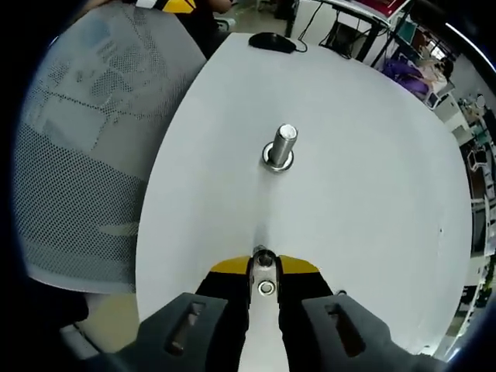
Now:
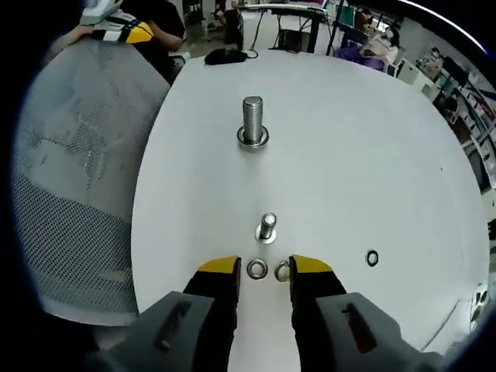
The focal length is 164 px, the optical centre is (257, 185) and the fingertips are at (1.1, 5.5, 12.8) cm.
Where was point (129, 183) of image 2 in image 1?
[148, 149]
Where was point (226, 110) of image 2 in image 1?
[258, 111]
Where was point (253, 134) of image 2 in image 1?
[278, 159]
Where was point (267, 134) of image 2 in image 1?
[292, 157]
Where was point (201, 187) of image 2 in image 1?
[216, 194]
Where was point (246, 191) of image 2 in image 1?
[255, 212]
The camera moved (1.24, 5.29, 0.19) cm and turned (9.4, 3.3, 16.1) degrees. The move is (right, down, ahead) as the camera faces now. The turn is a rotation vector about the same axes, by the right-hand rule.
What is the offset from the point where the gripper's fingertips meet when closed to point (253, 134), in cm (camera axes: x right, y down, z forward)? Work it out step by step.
Same point in image 1: (278, 159)
Lens distortion: small
Without the rotation = (278, 159) rotated by (-9.4, -3.3, -16.1) degrees = (264, 182)
Shift in y = 182 - 134 = 48 px
Pixels from centre = 182 - 185 = -3 px
Depth = (focal length · move down - pixels from centre · move ahead) / shift = (164 · 5.29 - (-3) · 0.19) / 48 = (867.56 - (-0.57)) / 48 = 868.13 / 48 = 18.1 cm
Right of the camera ≈ -0.6 cm
Down from the camera ≈ -5.9 cm
Offset = (right, down, depth) - fingertips = (-0.6, -5.9, 18.1) - (1.1, 5.5, 12.8) = (-1.7, -11.4, 5.3) cm
Between the fingers? no
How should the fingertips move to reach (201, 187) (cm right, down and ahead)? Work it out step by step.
Same point in image 1: (216, 194)
Lens distortion: small
Without the rotation = (216, 194) rotated by (-9.4, -3.3, -16.1) degrees = (213, 235)
Shift in y = 235 - 187 = 48 px
Pixels from centre = 235 - 185 = 50 px
Depth = (focal length · move down - pixels from centre · move ahead) / shift = (164 · 5.29 - 50 · 0.19) / 48 = (867.56 - 9.5) / 48 = 858.06 / 48 = 17.9 cm
Right of the camera ≈ -6.4 cm
Down from the camera ≈ 0.2 cm
Offset = (right, down, depth) - fingertips = (-6.4, 0.2, 17.9) - (1.1, 5.5, 12.8) = (-7.5, -5.3, 5.1) cm
Between the fingers? no
